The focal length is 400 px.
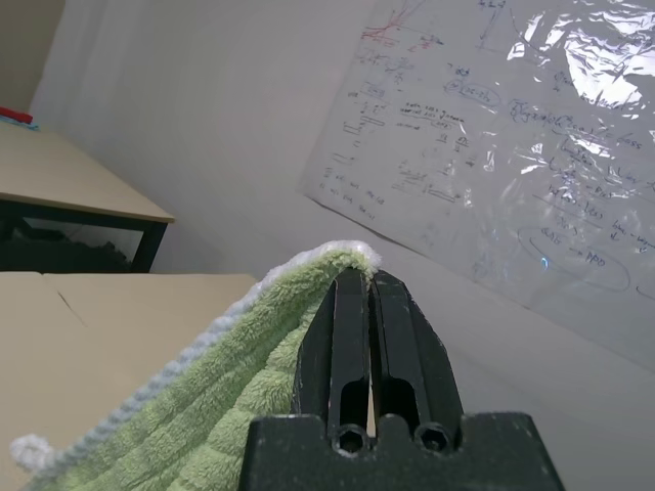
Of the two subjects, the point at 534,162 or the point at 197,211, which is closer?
the point at 534,162

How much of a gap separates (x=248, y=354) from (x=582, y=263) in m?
1.00

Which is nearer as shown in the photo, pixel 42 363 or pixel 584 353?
pixel 42 363

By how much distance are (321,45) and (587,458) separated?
4.451 feet

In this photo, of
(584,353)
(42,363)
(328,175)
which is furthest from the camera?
(328,175)

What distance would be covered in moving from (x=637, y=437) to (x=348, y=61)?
1.23 metres

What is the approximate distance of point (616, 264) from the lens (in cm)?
89.3

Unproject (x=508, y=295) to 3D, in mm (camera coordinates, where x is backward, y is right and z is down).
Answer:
(-1003, 466, 116)

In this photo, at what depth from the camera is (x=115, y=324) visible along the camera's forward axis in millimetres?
707

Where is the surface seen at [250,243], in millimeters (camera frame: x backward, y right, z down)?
(-1445, -255, -16)

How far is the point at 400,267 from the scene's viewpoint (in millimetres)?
1150

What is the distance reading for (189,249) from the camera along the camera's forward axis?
5.292 feet

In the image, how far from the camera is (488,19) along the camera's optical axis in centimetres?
105.5

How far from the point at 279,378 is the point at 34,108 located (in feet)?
8.50

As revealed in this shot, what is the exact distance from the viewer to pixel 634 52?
35.33 inches

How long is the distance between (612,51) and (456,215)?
1.658ft

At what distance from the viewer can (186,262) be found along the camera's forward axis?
1.63 m

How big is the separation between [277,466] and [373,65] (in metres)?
1.31

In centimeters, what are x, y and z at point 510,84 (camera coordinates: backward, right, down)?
(-102.2, 48.3, -42.2)

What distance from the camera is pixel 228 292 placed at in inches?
41.92

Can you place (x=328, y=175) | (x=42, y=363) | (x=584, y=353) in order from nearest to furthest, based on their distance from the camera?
(x=42, y=363) < (x=584, y=353) < (x=328, y=175)

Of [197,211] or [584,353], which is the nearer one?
[584,353]

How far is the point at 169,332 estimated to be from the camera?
2.495 feet
